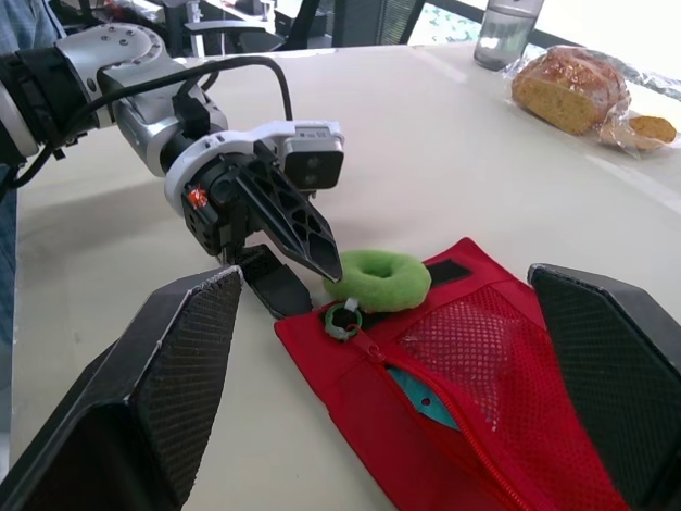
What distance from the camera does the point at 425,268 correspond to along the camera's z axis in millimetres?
286

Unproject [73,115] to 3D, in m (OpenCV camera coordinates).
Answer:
(-0.174, -0.091, 0.274)

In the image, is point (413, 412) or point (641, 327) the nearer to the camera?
point (641, 327)

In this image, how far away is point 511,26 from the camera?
644 mm

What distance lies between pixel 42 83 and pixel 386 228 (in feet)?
0.830

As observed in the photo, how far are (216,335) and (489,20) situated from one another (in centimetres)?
73.9

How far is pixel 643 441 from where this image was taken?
6.4 cm

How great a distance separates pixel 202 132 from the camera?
26.3cm

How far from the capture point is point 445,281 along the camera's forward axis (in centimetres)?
30.0

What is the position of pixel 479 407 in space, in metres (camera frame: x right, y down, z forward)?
(0.075, 0.081, 0.227)

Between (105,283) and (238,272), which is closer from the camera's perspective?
(238,272)

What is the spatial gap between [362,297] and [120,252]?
179 mm

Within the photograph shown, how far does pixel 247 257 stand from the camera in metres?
0.291

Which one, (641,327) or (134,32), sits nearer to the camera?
(641,327)

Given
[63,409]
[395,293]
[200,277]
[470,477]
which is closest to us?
[63,409]

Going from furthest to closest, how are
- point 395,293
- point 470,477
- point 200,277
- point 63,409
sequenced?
point 395,293 → point 470,477 → point 200,277 → point 63,409

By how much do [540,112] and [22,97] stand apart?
0.548 metres

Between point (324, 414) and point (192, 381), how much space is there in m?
0.170

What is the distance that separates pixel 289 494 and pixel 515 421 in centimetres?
12.2

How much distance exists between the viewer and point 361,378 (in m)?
0.241

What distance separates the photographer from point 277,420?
0.224 meters

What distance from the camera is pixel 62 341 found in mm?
250

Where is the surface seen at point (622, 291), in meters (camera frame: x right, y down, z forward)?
(0.051, 0.007, 0.076)
